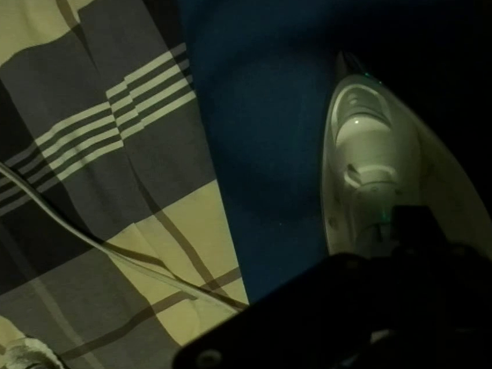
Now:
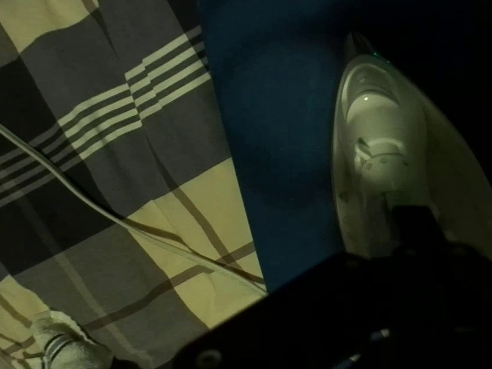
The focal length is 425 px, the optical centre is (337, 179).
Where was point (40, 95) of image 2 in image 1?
[17, 113]
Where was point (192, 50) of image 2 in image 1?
[177, 67]
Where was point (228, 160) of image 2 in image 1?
[213, 182]
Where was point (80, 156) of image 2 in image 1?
[57, 177]
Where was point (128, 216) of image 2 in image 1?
[108, 240]
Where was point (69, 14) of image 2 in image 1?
[50, 29]
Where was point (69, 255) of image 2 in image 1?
[45, 281]
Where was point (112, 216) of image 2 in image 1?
[90, 240]
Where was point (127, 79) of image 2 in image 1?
[108, 97]
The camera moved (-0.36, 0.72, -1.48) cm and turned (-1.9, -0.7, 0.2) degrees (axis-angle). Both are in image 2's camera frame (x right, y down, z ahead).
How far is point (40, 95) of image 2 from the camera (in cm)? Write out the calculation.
In image 1: (17, 113)
Lens distortion: small
Corrected for the turn = (17, 113) rotated by (1.9, 0.7, -0.2) degrees = (23, 100)
Disparity in x = 23 - 40 = -17 px
Pixels from centre = 23 - 337 = -314 px
Depth = (focal length * move right - pixels from centre * move ahead) / disparity = (425 * (-0.36) - (-314) * (-1.48)) / (-17) = (-153 - 464.72) / (-17) = -617.72 / (-17) = 36.3 cm
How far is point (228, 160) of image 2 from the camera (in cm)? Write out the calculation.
In image 1: (213, 182)
Lens distortion: small
Corrected for the turn = (213, 182) rotated by (1.9, 0.7, -0.2) degrees = (219, 168)
Disparity in x = 219 - 228 = -9 px, too small to triangulate
Estimated depth: about 35.0 cm
